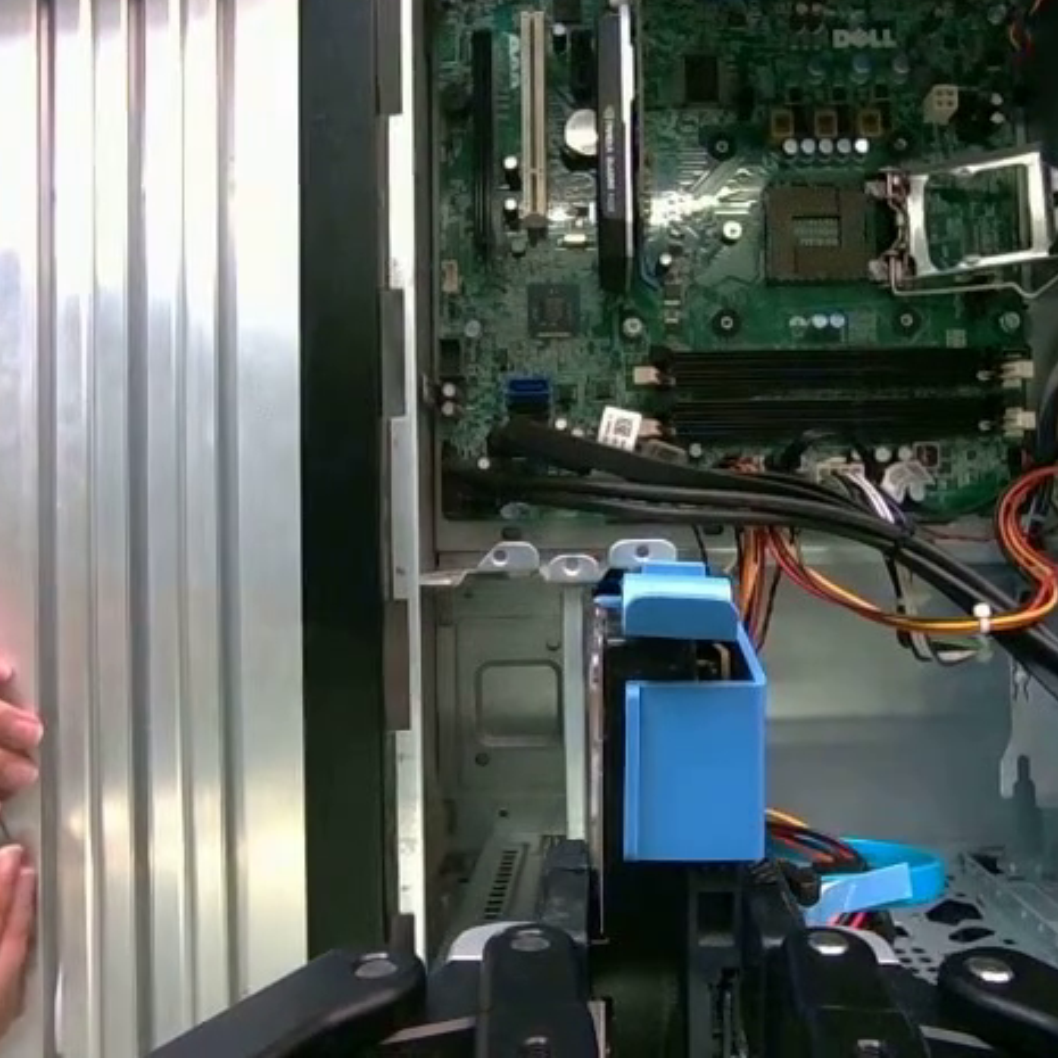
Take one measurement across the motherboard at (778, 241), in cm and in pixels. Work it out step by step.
Physical span: about 24.2 cm
Edges: (437, 241), (1029, 241)
Span in the image = 1029 - 437 = 592 px
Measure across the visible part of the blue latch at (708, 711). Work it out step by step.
Physical span: about 1.9 cm
Edges: (626, 713), (762, 711)
Span in the image = sqrt((762 - 626)^2 + (713 - 711)^2) = 136 px
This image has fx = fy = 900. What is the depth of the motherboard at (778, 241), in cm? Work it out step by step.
Distance from the camera = focal length * physical span / span in the image = 900 * 24.2 / 592 = 36.8 cm
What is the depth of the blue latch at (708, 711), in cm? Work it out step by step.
Distance from the camera = focal length * physical span / span in the image = 900 * 1.9 / 136 = 12.6 cm
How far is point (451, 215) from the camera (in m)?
0.372
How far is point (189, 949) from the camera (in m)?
0.382
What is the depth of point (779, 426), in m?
0.364
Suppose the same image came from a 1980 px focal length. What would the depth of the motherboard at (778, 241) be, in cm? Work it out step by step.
Distance from the camera = focal length * physical span / span in the image = 1980 * 24.2 / 592 = 80.9 cm
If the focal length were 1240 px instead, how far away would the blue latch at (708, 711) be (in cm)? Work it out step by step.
Distance from the camera = focal length * physical span / span in the image = 1240 * 1.9 / 136 = 17.3 cm
